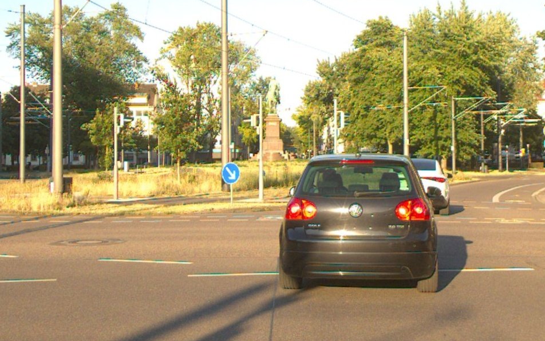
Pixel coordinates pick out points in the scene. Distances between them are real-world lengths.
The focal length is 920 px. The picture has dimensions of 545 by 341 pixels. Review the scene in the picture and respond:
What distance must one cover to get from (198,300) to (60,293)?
1.66 metres

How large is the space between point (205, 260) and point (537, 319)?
5.82 m

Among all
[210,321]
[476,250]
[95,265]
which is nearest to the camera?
[210,321]

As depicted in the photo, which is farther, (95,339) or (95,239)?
(95,239)

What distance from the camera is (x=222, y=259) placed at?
13118mm

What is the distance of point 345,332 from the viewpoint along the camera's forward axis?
775 cm

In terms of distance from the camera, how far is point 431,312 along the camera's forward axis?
28.6 feet

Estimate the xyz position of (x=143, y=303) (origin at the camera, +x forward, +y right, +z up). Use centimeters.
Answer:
(925, -128, -126)

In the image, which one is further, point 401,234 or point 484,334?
point 401,234

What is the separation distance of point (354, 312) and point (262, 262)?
394 centimetres

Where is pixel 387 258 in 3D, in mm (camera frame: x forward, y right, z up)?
(9148, 1136, -820)

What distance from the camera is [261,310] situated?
28.8 feet

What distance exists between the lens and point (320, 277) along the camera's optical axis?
9334mm

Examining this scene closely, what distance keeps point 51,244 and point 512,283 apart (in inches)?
329

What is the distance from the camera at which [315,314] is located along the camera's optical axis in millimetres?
8643

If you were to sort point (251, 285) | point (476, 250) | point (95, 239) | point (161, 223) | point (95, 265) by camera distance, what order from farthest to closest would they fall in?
point (161, 223) > point (95, 239) > point (476, 250) > point (95, 265) > point (251, 285)

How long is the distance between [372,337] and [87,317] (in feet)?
9.10

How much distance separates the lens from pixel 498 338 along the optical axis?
7614 mm

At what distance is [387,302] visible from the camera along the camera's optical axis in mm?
9258

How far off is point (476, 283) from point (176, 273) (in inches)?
146

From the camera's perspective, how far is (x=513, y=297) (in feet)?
31.8

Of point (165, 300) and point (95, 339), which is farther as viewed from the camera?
point (165, 300)

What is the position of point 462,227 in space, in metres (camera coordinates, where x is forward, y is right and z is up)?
(18.96, 3.90, -1.11)
